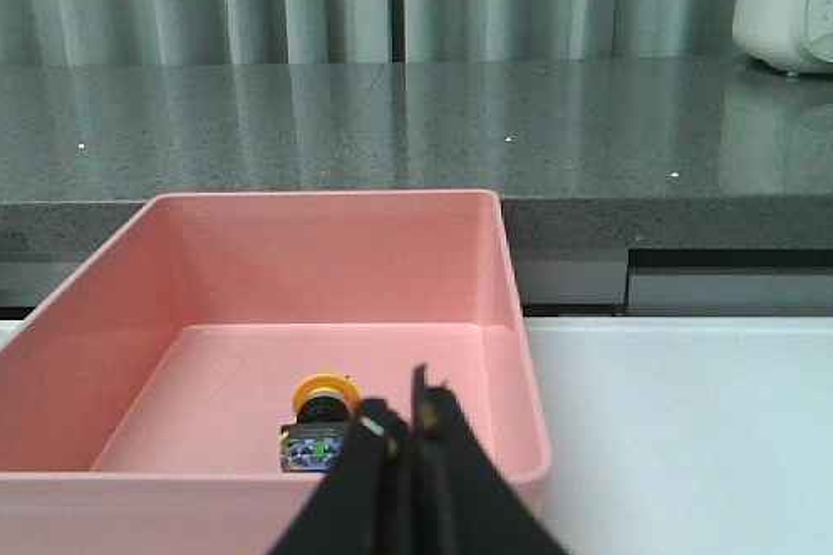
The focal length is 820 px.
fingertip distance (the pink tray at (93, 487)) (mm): 206
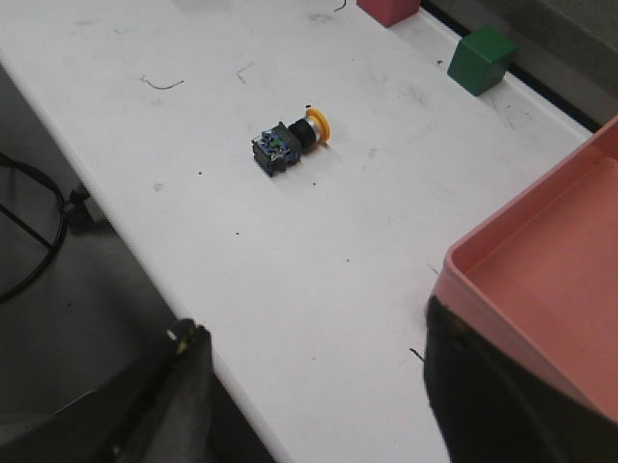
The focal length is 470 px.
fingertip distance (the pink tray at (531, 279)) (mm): 378
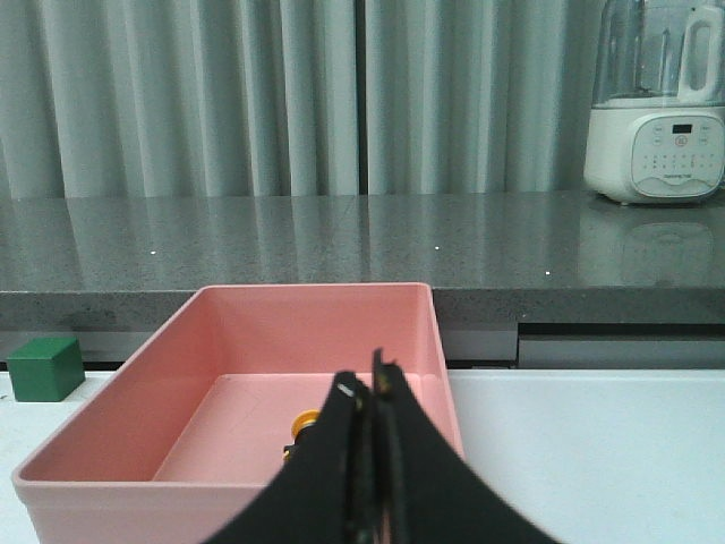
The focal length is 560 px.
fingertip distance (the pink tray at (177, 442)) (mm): 426
